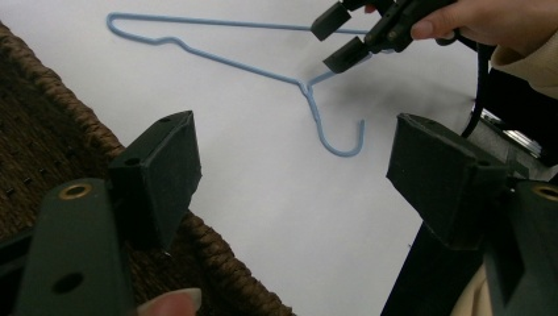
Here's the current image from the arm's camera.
[INFO] pixel column 198, row 231 depth (from camera) (centimeters): 10.0
[INFO] pixel column 346, row 28 camera range (centimeters): 41.5
[INFO] distant one of pixel column 96, row 228, pixel column 166, row 78: pixel column 166, row 78
